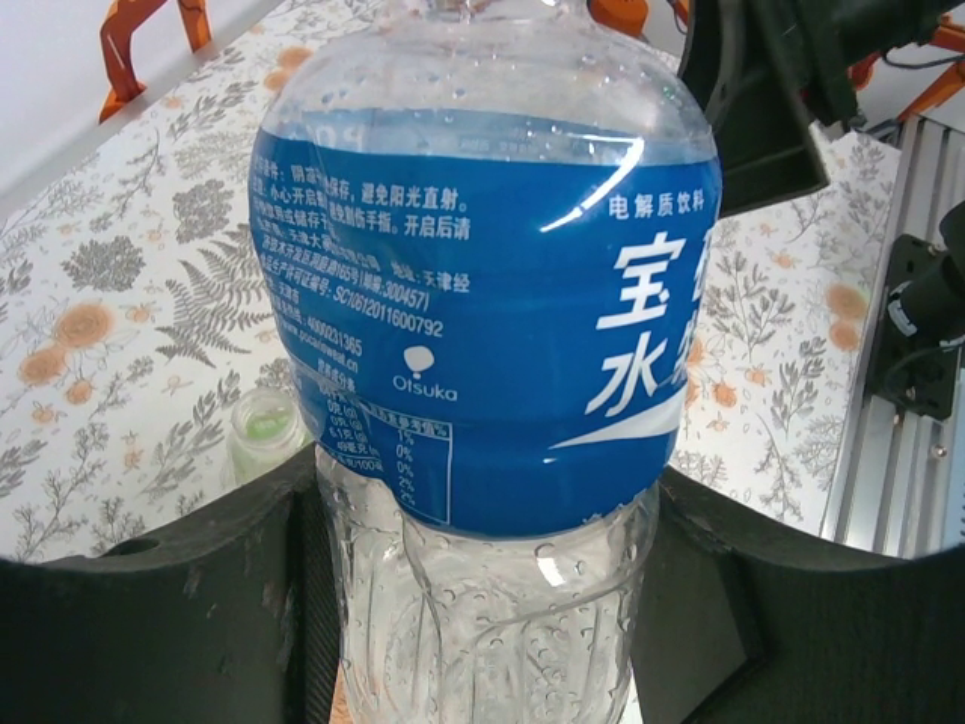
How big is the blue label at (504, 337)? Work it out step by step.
Real size ~ 5.4 cm
Edge pixels: (279, 330), (689, 343)
Size in pixels = sqrt((689 - 279)**2 + (343 - 330)**2) = 410 px
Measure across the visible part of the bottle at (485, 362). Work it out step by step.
Real size ~ 5.0 cm
Edge pixels: (294, 362), (683, 362)
Size in pixels = 683 - 294 = 389 px
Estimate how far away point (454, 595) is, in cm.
8.4
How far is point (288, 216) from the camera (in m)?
0.07
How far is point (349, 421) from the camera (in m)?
0.08
